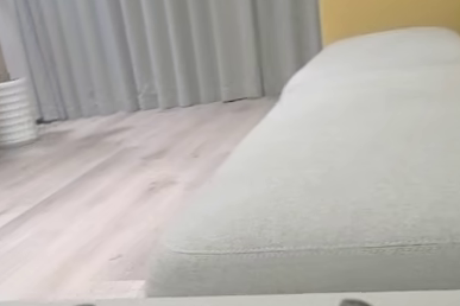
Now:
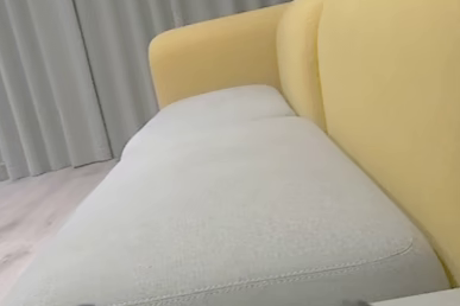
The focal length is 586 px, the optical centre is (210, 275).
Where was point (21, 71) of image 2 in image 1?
out of view
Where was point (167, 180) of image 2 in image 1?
[344, 120]
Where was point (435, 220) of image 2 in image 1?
out of view
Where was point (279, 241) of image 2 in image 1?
out of view
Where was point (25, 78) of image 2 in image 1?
[187, 6]
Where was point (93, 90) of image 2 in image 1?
[253, 23]
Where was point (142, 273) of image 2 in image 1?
[323, 216]
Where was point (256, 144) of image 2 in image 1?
[446, 89]
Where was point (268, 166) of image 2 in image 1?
out of view
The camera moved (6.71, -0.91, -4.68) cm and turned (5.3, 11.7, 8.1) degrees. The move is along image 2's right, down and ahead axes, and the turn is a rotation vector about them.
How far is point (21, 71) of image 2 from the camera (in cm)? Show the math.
Match in image 1: out of view, so can't triangulate
Depth by eye ≈ 367.8 cm
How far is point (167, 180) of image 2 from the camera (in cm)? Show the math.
Match in image 1: (344, 120)
Lens distortion: small
Corrected for the turn = (344, 120) rotated by (-5.3, -11.7, -8.1) degrees = (203, 171)
Shift in x = 203 − 167 = 36 px
Pixels from centre = 203 − 210 = -7 px
Depth = (focal length × move right − pixels from centre × move ahead) ÷ shift = (586 × 6.71 − (-7) × (-4.68)) ÷ 36 = (3932.06 − 32.76) ÷ 36 = 3899.3 ÷ 36 = 108.3 cm
